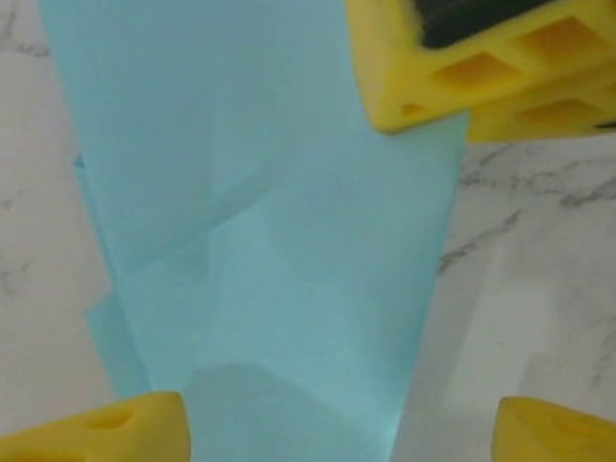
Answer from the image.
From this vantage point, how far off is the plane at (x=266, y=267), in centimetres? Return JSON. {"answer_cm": 12.0}
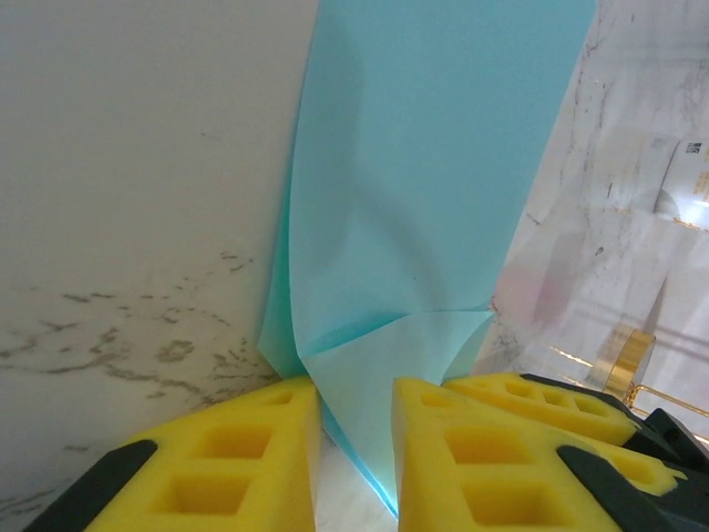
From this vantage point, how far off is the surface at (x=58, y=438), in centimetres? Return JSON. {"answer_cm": 6.0}
